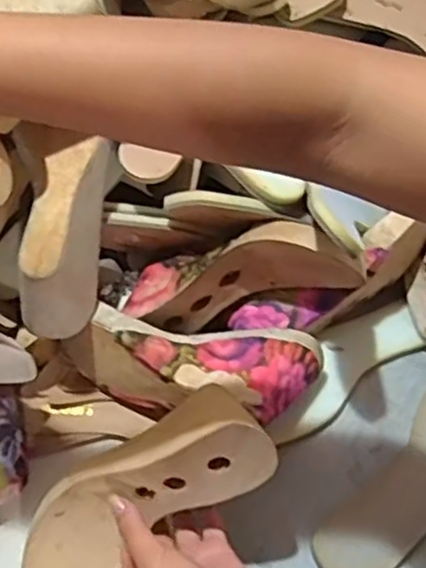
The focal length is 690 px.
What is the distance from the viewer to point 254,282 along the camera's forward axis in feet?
2.044

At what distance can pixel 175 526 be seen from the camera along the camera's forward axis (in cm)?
55.7

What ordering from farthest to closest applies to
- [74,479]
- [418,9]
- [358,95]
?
[418,9], [74,479], [358,95]

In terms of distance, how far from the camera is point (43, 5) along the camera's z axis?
48.4cm

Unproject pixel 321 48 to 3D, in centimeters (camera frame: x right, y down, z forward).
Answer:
(4.8, -10.4, 29.1)

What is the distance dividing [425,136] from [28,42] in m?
0.180

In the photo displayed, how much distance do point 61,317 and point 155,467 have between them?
5.85 inches

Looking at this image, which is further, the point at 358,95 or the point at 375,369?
the point at 375,369

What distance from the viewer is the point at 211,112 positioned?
296 mm

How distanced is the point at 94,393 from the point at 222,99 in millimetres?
414

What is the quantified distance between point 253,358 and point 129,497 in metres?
0.142

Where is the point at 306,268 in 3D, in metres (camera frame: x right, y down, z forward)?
(0.080, -0.014, 0.588)

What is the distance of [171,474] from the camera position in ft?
1.661

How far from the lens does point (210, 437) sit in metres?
0.483

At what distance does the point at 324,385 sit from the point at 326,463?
0.220 feet

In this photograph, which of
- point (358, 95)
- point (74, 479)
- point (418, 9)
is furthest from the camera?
point (418, 9)

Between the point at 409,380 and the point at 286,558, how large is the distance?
18.7 centimetres

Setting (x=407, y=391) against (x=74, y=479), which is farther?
(x=407, y=391)

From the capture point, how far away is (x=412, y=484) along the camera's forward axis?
0.589 meters

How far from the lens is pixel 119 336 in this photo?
595 millimetres

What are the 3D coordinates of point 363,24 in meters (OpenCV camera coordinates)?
(0.139, -0.239, 0.601)

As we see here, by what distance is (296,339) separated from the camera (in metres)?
0.603
